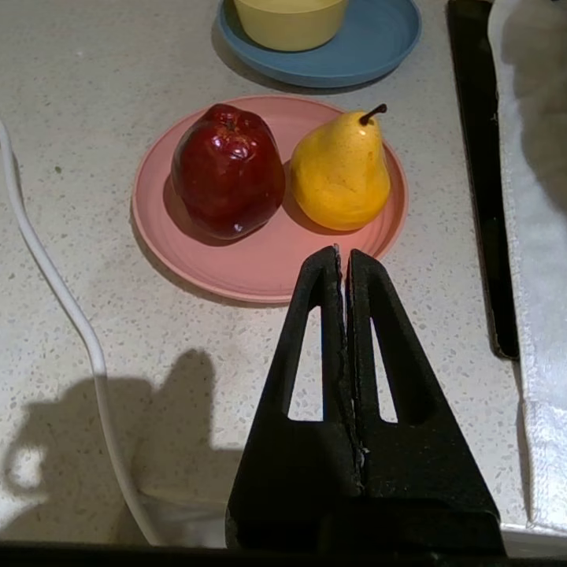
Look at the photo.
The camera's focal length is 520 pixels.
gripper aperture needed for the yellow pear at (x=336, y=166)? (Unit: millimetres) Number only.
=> 65
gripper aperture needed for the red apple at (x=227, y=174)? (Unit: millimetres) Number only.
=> 69
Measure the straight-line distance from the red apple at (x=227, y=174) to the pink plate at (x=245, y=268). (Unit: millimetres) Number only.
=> 74
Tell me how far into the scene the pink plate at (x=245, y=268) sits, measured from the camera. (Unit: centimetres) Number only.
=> 36.1
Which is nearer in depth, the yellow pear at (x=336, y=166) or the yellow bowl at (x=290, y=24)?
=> yellow pear
